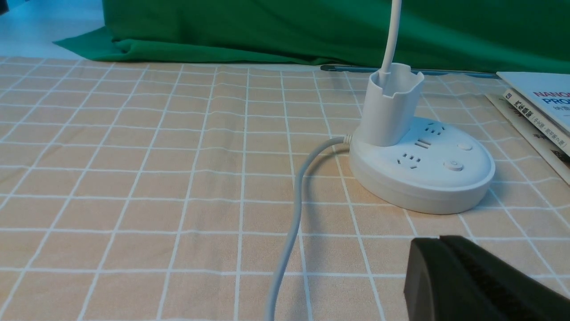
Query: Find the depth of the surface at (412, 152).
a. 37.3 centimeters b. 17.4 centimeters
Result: a
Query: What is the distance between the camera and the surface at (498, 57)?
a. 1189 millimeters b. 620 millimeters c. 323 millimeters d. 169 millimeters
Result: b
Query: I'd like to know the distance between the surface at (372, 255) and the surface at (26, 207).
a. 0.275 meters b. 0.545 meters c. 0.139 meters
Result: a
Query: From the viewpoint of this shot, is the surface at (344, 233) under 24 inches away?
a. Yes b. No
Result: a
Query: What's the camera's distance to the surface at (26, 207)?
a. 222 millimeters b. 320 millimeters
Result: b
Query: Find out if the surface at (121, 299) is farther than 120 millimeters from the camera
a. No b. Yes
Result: b
